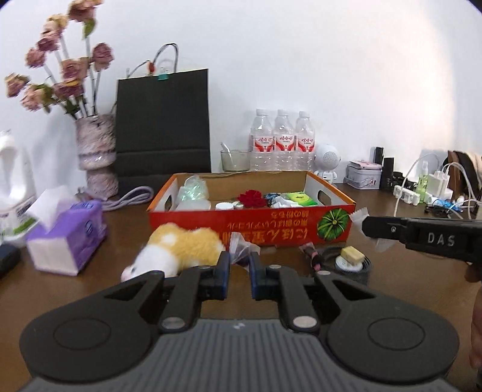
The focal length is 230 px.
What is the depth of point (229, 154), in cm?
61.2
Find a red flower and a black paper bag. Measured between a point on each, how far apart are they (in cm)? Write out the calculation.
Red flower: pixel (252, 197), depth ≈ 47.6 cm
Black paper bag: pixel (163, 124), depth ≈ 50.9 cm
Difference across the image ≈ 28.3 cm
Depth difference = 50.9 - 47.6 = 3.3 cm
Total distance = √(difference across the image² + depth difference²) = √(28.3² + 3.3²) = 28.5 cm
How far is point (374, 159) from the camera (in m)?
0.693
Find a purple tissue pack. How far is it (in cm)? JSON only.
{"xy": [68, 238], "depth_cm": 24.1}
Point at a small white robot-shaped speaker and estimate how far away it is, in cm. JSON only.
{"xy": [327, 161], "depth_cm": 61.5}
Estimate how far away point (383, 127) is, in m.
0.654
